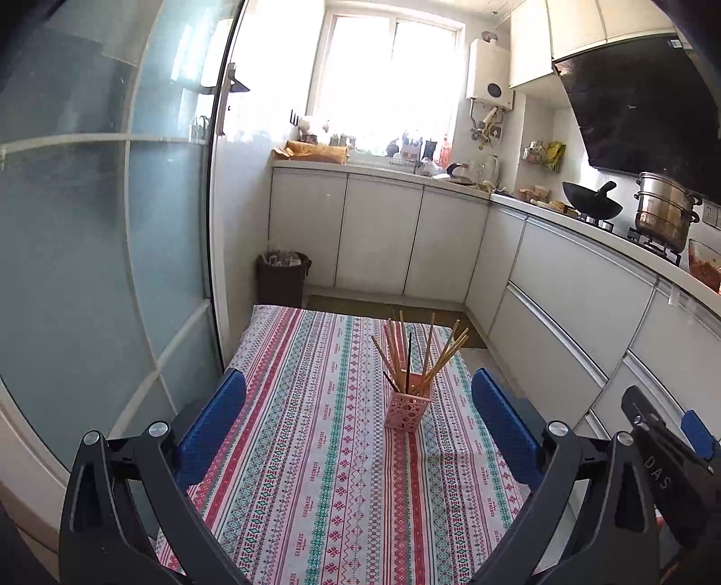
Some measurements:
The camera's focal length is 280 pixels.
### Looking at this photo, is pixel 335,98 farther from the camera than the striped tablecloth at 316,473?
Yes.

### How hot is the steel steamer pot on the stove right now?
Can't tell from the photo.

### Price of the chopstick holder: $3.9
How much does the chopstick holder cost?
The chopstick holder costs $3.9.

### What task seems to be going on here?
Possibly handling chopsticks in a holder.

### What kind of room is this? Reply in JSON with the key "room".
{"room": "kitchen"}

